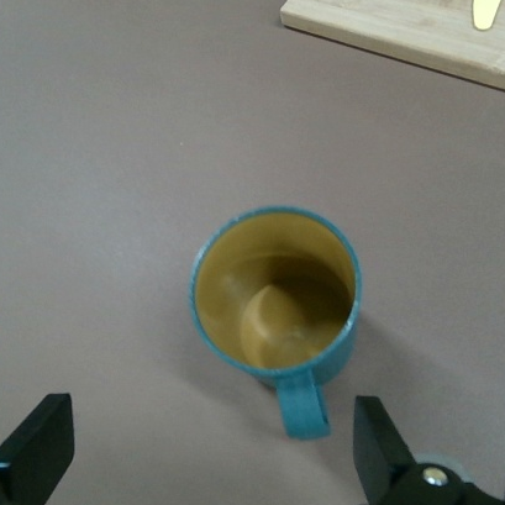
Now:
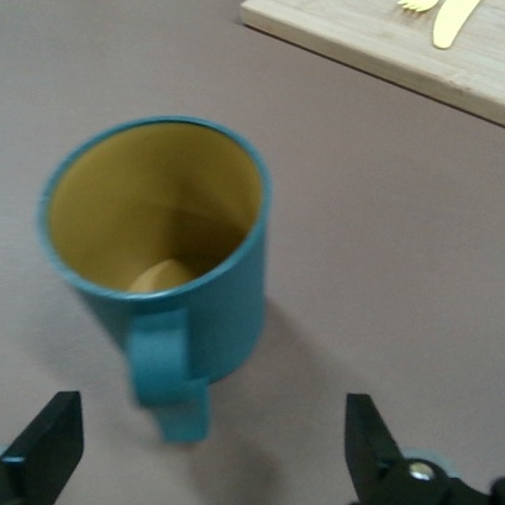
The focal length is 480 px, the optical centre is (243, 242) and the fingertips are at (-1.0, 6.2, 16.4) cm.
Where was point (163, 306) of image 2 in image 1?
[297, 373]
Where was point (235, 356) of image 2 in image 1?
[339, 365]
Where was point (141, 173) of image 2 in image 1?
[247, 243]
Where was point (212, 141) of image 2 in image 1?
[301, 221]
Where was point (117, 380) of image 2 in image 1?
[253, 390]
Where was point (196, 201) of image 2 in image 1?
[289, 250]
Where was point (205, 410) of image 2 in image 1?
[325, 413]
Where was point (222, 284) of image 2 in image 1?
[337, 347]
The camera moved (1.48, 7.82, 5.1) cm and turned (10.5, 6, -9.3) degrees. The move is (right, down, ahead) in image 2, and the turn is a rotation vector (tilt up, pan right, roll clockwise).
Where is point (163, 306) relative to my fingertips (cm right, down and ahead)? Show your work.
In image 1: (297, 373)
Lens distortion: small
Corrected for the turn = (297, 373) rotated by (-10.5, -6, 9.3) degrees = (218, 476)
Disparity in y = 476 - 306 = 170 px
Pixels from centre = 476 - 242 = 234 px
Depth = (focal length * move down - pixels from centre * move ahead) / disparity = (480 * 7.82 - 234 * 5.1) / 170 = (3753.6 - 1193.4) / 170 = 2560.2 / 170 = 15.1 cm
Right of the camera = (x - centre x) * depth / focal length = (163 - 243) * 15.1 / 480 = -2.5 cm
Down from the camera = (y - centre y) * depth / focal length = (306 - 242) * 15.1 / 480 = 2.0 cm
Offset = (right, down, depth) - fingertips = (-2.5, 2.0, 15.1) - (-1.0, 6.2, 16.4) = (-1.5, -4.2, -1.3) cm
Would the fingertips close on that exact spot? no
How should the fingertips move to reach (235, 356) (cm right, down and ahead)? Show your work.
In image 1: (339, 365)
Lens distortion: small
Corrected for the turn = (339, 365) rotated by (-10.5, -6, 9.3) degrees = (263, 473)
Disparity in y = 473 - 356 = 117 px
Pixels from centre = 473 - 242 = 231 px
Depth = (focal length * move down - pixels from centre * move ahead) / disparity = (480 * 7.82 - 231 * 5.1) / 117 = (3753.6 - 1178.1) / 117 = 2575.5 / 117 = 22.0 cm
Right of the camera = (x - centre x) * depth / focal length = (235 - 243) * 22.0 / 480 = -0.4 cm
Down from the camera = (y - centre y) * depth / focal length = (356 - 242) * 22.0 / 480 = 5.2 cm
Offset = (right, down, depth) - fingertips = (-0.4, 5.2, 22.0) - (-1.0, 6.2, 16.4) = (0.6, -1.0, 5.6) cm
Would the fingertips close on that exact spot? no
